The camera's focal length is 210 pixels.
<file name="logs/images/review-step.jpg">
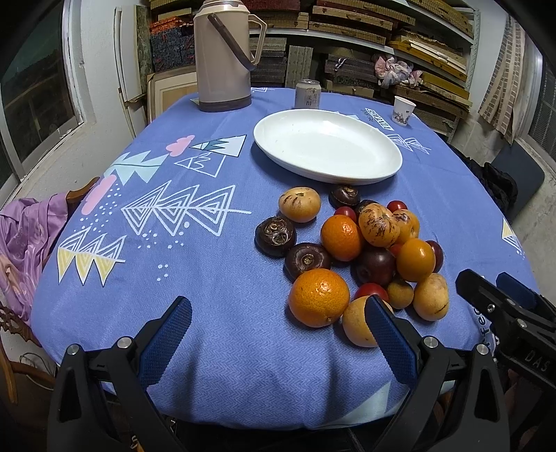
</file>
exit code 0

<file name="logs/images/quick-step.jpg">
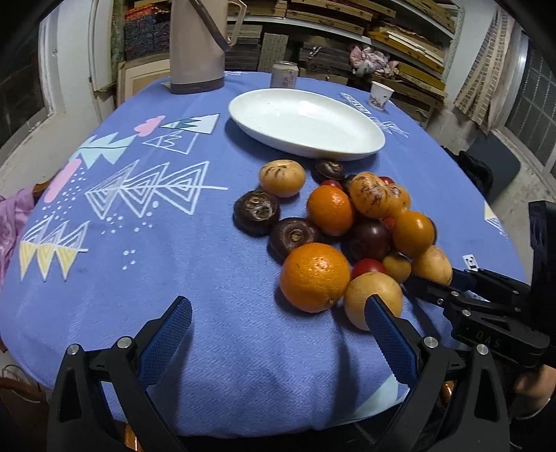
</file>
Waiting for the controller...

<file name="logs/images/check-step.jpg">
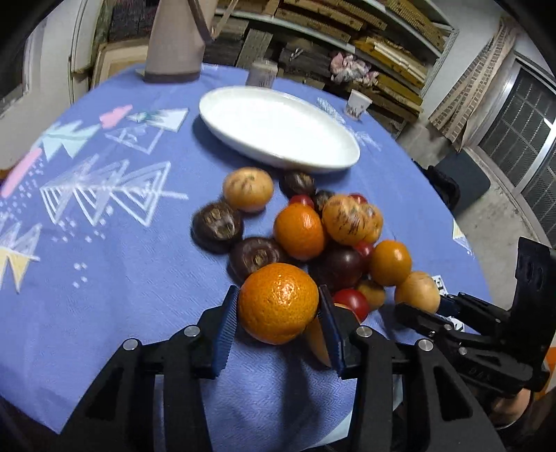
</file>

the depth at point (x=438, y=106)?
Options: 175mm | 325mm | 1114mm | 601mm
1114mm
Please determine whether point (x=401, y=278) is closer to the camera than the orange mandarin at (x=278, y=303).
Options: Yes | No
No
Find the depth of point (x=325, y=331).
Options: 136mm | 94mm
94mm
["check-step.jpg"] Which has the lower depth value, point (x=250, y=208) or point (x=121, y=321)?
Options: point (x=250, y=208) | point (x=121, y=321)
point (x=121, y=321)
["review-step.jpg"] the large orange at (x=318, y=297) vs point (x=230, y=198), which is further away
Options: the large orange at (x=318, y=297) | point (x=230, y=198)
point (x=230, y=198)
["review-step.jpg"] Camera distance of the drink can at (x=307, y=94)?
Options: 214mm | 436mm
436mm
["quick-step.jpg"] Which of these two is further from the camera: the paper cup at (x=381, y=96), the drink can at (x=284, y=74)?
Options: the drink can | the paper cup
the paper cup
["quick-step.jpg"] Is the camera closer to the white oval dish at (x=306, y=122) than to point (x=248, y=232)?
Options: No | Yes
No
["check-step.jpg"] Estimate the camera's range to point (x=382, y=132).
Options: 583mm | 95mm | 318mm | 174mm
583mm
